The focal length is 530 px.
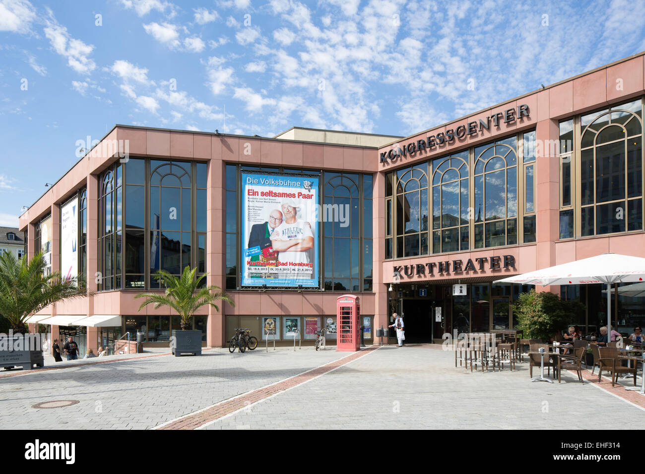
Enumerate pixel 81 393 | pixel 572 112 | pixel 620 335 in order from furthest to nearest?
pixel 572 112, pixel 620 335, pixel 81 393

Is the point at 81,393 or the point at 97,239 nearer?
the point at 81,393

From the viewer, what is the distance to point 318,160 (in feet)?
96.7

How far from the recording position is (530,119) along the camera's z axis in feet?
73.1

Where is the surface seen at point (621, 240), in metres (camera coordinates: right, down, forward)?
(10.62, 0.13, 18.84)

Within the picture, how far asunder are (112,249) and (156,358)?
1062 centimetres

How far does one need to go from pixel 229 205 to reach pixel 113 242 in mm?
6785

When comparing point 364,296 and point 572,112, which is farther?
point 364,296

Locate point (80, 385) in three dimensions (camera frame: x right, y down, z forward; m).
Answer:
(-5.96, 3.66, 13.09)

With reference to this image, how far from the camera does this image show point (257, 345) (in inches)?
1102

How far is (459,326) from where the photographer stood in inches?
1077

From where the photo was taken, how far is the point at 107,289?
97.2ft

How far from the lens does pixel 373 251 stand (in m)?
30.0

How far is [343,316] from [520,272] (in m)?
8.05

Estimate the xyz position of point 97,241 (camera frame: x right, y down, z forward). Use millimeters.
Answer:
(-13270, 278, 31328)

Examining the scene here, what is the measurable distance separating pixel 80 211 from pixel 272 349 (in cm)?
1866

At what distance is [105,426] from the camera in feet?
26.4

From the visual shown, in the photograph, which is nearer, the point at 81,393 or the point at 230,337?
the point at 81,393

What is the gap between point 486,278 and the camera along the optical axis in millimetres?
24844

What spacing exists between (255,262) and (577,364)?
18.1 m

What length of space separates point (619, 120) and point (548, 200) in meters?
3.80

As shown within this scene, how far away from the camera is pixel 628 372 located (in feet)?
40.7

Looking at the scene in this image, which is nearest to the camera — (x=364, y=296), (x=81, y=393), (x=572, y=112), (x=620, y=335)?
(x=81, y=393)
